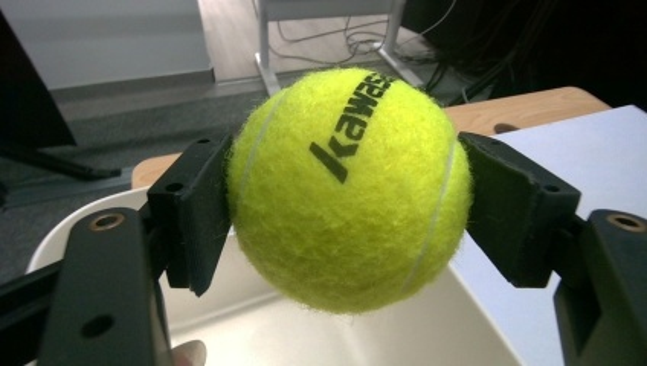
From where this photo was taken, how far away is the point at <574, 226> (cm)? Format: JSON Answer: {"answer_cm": 7.7}
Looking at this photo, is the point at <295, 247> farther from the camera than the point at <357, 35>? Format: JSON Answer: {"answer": false}
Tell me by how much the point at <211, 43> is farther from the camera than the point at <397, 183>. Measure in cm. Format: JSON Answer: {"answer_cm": 195.0}
